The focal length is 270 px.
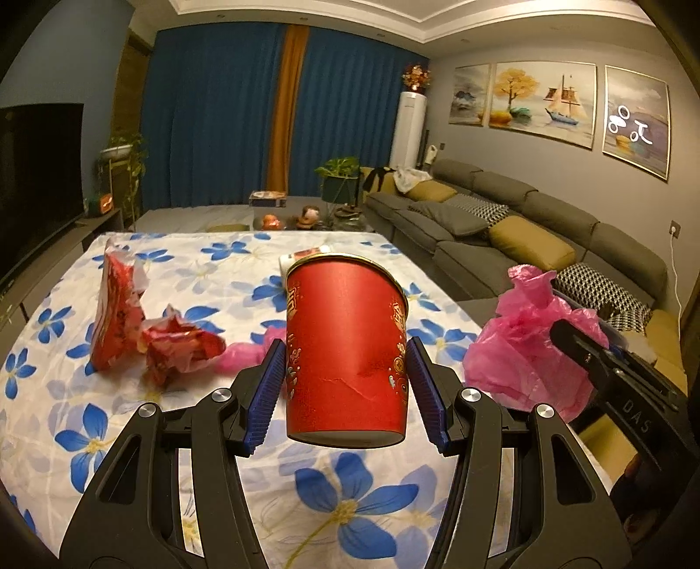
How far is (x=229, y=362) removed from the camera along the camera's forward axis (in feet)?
0.825

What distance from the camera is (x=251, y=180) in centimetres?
291.1

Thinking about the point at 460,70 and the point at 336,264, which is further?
the point at 460,70

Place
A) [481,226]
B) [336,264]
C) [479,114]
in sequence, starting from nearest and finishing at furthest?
[336,264], [481,226], [479,114]

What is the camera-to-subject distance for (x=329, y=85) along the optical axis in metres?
2.586

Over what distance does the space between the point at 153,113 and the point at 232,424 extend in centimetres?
353.3

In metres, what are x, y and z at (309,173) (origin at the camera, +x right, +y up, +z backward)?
(-0.458, 1.295, -3.110)

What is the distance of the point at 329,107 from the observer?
2.738 meters

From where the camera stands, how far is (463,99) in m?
2.300

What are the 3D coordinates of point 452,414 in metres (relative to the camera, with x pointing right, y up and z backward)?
(0.032, -0.040, -0.068)

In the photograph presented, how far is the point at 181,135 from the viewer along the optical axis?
2317 mm

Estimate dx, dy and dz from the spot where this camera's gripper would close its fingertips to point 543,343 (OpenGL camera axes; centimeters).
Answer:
(12.5, -0.6, -0.1)

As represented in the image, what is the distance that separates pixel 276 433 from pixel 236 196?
3.230 m

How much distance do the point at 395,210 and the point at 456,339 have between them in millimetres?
1874

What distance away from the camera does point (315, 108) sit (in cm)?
270.2

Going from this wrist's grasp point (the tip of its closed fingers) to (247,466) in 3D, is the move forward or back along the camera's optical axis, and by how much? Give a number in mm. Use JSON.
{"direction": "forward", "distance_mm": 35}

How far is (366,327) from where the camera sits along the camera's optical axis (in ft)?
0.349

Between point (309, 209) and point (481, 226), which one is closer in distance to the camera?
point (309, 209)

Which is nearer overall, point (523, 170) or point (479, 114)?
point (523, 170)

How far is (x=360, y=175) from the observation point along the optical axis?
2800mm

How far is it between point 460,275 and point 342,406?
4.779ft

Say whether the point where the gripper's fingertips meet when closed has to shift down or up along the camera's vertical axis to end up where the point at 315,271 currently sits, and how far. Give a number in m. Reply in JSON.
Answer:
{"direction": "up", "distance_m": 0.038}

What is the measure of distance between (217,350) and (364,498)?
0.190m

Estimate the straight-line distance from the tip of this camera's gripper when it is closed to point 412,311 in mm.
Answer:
289

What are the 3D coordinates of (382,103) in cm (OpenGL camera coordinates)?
(46.2, 223.7, -287.0)

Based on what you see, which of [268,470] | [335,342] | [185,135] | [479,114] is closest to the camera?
[335,342]

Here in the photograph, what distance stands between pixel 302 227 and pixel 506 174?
1.950m
